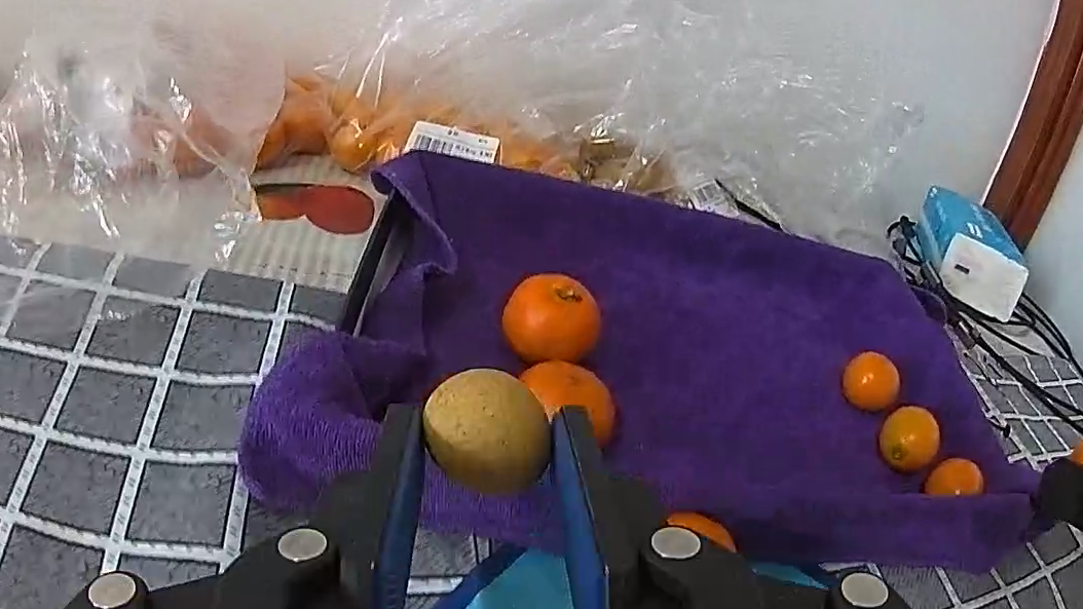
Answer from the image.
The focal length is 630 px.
How far should the large orange near [549, 321] move left/right, up/down and forward/back, in the camera's frame, to reach where the purple towel near [732, 327] is? (in metres)
Answer: 0.111 m right / 0.011 m down / 0.072 m forward.
In terms of the image's left and right, which way does the purple towel near [732, 327] go to reach the yellow-brown round fruit near [486, 428]?
Answer: Left.
The gripper's maximum opening is 0.01 m. Is the yellow-brown round fruit near [486, 428] too wide to go between the fingers? Return a boolean.
Answer: True
Benchmarked against the large orange near [549, 321], is the yellow-brown round fruit near [486, 428] farther or closer from the viewer's standpoint?
Answer: Closer.
